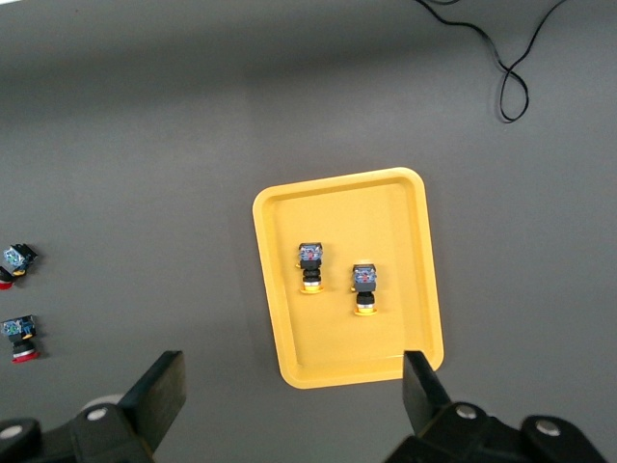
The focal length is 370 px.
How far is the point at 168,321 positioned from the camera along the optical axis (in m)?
0.647

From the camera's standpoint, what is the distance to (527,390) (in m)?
0.613

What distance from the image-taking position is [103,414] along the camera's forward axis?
105 mm

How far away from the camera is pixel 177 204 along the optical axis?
2.035 feet

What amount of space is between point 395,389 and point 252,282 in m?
0.304

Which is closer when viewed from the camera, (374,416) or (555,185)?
(555,185)

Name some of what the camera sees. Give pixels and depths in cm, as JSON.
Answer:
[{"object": "yellow tray", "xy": [386, 213], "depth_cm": 59.4}]

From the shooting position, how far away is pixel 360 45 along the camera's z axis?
1.867 ft

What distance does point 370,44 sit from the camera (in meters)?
0.568

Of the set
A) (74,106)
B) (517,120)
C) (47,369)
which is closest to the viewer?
(517,120)

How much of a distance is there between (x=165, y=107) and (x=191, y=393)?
0.493m

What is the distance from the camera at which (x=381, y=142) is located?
584 millimetres

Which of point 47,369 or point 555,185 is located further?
point 47,369

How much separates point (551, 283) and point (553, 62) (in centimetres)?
33.7

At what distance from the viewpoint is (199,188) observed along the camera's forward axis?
61.5cm

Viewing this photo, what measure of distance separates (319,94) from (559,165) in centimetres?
38.5

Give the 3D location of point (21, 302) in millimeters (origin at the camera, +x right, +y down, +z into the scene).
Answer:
(-521, 125, 665)

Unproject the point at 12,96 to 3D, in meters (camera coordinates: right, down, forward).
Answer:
(-0.502, -0.228, 0.621)
